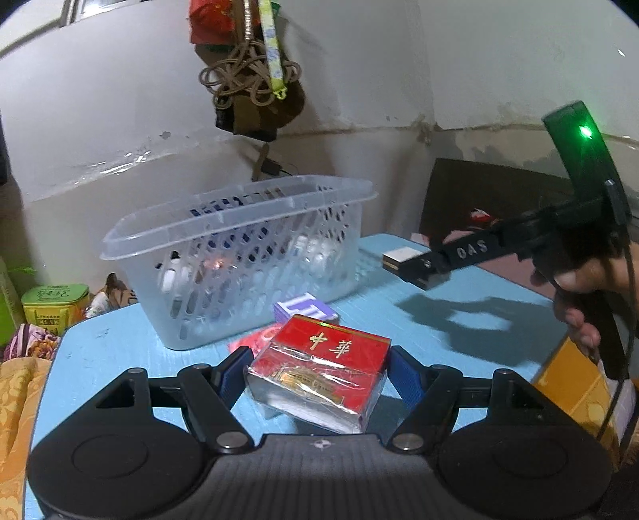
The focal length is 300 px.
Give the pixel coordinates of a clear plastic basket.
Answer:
(240,257)

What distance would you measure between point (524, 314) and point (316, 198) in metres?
0.259

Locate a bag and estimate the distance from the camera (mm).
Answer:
(255,80), 664 mm

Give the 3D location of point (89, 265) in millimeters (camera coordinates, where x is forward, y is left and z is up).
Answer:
(833, 822, 62)

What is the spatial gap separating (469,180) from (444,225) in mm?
229

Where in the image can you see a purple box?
[303, 308]

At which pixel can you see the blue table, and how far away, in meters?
(439, 320), 0.286 meters

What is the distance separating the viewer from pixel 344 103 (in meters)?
1.029

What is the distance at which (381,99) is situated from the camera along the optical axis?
107.8 centimetres

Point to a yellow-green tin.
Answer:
(54, 305)

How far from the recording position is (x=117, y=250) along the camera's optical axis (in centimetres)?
19.6

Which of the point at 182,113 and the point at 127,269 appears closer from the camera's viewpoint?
the point at 127,269

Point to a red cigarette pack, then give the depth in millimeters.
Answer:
(320, 370), 124 millimeters

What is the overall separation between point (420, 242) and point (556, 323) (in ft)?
3.423

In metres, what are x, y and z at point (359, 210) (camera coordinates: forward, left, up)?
(0.302, -0.042, 0.076)

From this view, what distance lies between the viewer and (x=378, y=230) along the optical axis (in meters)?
1.308

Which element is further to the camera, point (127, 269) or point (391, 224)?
point (391, 224)

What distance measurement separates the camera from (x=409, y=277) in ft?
0.698

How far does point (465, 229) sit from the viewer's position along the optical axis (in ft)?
3.546

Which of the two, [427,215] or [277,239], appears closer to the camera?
[277,239]

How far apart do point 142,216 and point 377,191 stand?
3.507 feet

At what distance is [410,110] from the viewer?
1.146 meters

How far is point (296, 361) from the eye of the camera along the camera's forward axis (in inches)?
5.05
